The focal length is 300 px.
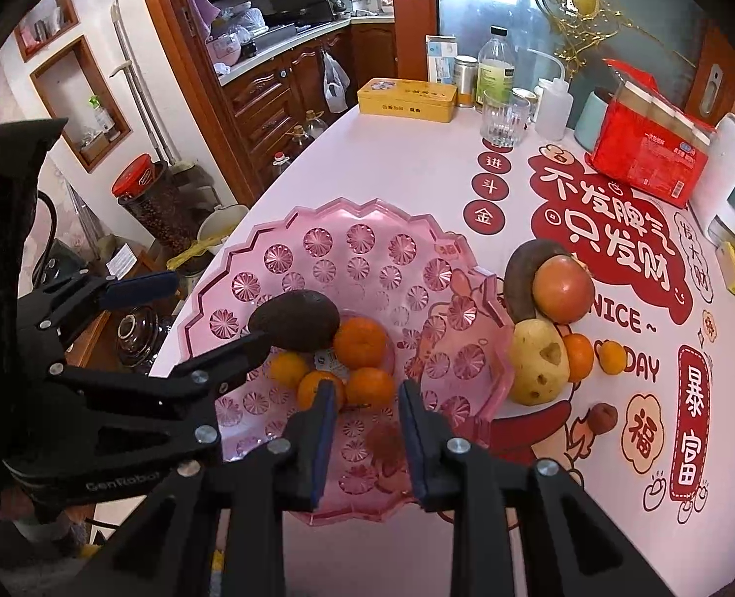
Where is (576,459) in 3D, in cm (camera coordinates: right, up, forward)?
(20.0, -15.1, 20.4)

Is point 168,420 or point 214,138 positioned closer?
point 168,420

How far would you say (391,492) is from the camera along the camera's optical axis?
166mm

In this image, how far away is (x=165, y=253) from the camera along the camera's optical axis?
112.4 centimetres

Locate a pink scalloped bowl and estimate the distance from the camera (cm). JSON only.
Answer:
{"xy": [317, 237], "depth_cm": 29.7}

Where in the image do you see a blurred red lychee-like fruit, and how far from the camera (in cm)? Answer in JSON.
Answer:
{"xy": [385, 441], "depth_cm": 21.7}

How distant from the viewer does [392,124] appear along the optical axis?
48.9 centimetres

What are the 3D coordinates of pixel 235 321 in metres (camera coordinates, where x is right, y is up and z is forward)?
(-0.126, -0.022, 0.269)

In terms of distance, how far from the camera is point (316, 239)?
297 mm

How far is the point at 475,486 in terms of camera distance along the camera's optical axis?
0.195 ft

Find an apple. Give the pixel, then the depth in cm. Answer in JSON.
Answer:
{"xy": [563, 289], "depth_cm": 23.7}

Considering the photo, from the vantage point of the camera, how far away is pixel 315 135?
142.7 centimetres

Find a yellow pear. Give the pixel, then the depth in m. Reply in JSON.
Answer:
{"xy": [535, 365], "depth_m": 0.202}

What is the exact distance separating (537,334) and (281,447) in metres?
0.21

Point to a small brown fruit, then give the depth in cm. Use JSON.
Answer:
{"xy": [603, 417], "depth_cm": 19.9}

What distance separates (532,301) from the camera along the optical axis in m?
0.27

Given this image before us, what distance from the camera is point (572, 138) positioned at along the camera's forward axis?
18.05 inches

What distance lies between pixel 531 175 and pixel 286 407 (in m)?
0.46

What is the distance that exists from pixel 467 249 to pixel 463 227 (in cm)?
11.6

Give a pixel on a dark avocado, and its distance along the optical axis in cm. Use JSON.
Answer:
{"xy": [297, 318], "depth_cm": 24.9}

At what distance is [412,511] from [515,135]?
55.9cm

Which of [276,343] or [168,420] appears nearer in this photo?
[168,420]
